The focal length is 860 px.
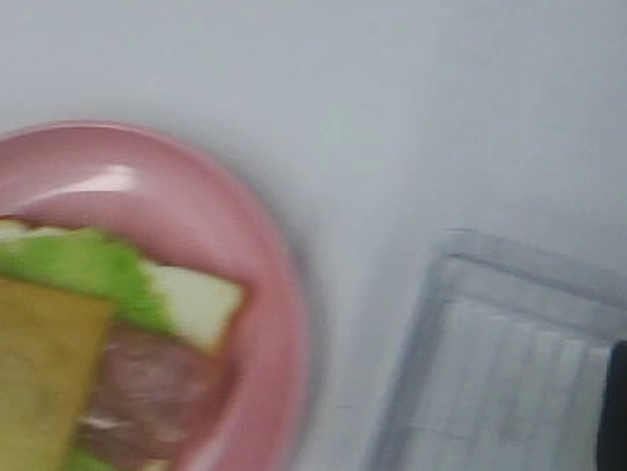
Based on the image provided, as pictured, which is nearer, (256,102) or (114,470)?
(114,470)

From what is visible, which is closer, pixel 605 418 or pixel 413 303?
pixel 605 418

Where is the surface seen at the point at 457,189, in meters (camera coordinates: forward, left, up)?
(0.400, -0.066, 0.021)

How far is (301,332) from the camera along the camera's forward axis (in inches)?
13.81

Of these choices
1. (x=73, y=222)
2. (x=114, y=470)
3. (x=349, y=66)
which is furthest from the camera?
(x=349, y=66)

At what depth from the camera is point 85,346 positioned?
34.7 centimetres

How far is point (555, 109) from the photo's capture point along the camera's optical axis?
16.18 inches

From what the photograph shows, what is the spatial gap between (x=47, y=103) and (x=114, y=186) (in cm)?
5.9

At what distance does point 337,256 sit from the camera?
0.39 meters

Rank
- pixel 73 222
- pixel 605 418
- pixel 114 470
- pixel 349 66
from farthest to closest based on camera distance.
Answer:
pixel 349 66 > pixel 73 222 > pixel 114 470 > pixel 605 418

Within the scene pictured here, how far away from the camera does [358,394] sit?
0.38 meters

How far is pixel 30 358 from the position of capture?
346mm

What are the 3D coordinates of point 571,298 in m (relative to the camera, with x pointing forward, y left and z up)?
(0.389, -0.112, -0.027)

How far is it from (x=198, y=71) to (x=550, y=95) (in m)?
0.17

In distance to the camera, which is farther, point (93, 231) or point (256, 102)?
point (256, 102)

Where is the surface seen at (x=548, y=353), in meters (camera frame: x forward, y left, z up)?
(0.385, -0.101, -0.050)

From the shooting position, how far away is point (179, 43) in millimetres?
415

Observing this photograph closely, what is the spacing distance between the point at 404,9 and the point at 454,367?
0.17 metres

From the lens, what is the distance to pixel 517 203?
0.40 meters

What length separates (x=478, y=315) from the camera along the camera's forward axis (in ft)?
1.27

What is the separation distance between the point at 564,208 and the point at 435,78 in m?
0.08

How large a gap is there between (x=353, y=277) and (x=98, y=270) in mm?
113

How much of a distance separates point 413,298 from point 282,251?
67mm
